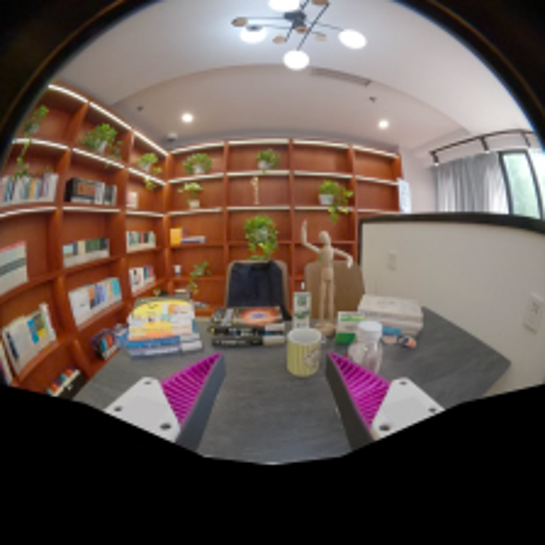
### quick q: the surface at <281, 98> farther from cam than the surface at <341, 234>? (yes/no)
No

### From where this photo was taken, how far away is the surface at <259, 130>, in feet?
7.4

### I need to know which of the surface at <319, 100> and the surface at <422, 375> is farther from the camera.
surface at <319, 100>

